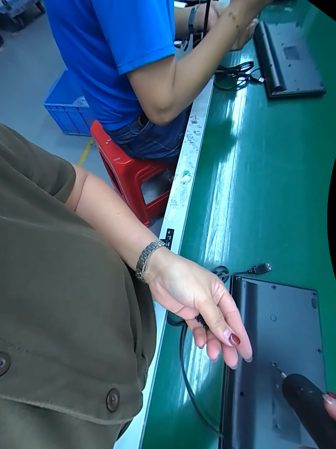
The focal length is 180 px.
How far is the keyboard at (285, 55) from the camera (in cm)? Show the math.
Endpoints: (278, 23), (298, 97)
True span ≈ 19.8 cm
Span in pixels = sqrt((298 - 278)^2 + (97 - 23)^2) = 77 px
Depth = focal length * true span / span in pixels = 180 * 19.8 / 77 = 46.3 cm
